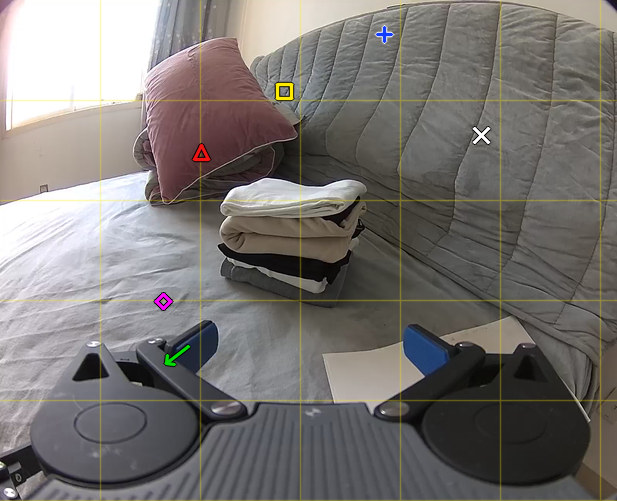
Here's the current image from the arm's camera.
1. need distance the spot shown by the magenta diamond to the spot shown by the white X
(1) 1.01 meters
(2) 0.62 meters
2
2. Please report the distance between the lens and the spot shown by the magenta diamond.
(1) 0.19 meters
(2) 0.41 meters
2
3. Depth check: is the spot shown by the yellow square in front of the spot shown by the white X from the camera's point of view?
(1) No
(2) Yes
1
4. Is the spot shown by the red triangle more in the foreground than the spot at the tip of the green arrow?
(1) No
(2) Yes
1
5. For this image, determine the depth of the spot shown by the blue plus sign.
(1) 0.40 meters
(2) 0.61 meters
2
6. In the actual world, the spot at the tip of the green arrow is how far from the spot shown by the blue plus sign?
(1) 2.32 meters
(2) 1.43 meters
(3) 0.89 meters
3
